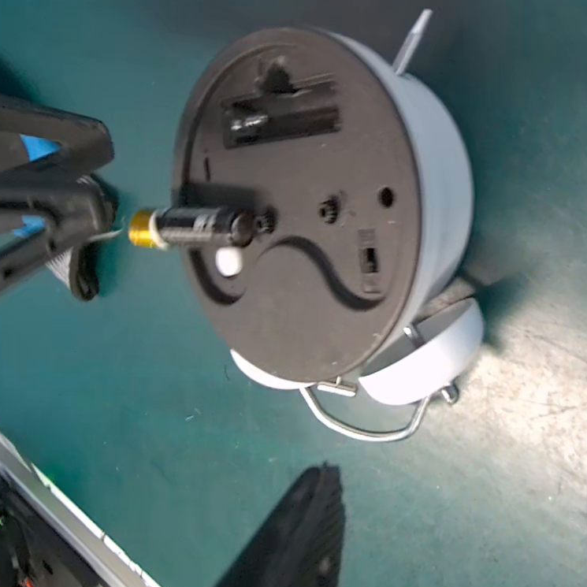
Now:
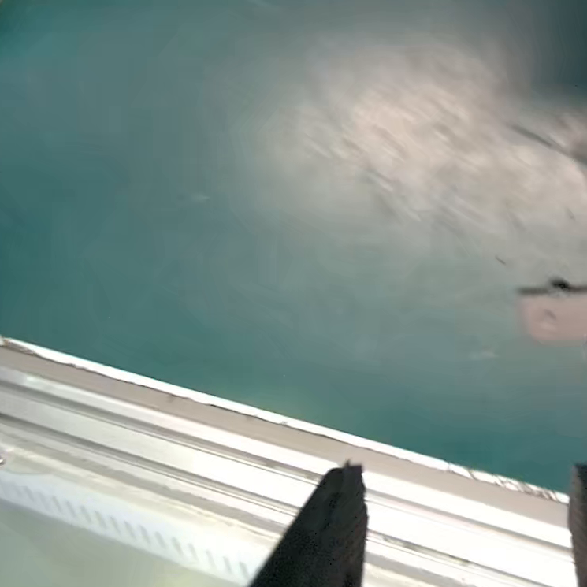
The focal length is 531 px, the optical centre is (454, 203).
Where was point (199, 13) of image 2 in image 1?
[409, 496]
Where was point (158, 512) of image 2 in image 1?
out of view
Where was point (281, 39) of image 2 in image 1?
[456, 536]
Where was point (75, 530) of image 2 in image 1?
out of view
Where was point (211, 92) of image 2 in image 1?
[399, 538]
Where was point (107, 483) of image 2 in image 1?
out of view
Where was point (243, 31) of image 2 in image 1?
[433, 519]
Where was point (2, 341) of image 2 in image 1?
out of view
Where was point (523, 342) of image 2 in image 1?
out of view
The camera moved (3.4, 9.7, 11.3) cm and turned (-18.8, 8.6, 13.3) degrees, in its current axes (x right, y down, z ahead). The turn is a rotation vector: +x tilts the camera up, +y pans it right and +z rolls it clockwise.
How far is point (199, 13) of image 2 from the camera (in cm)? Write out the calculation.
In image 1: (409, 496)
Lens distortion: small, but non-square pixels can throw off triangulation
Estimated depth ≈ 15.1 cm
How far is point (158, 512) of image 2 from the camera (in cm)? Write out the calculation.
In image 1: out of view, so can't triangulate
Estimated depth ≈ 29.3 cm
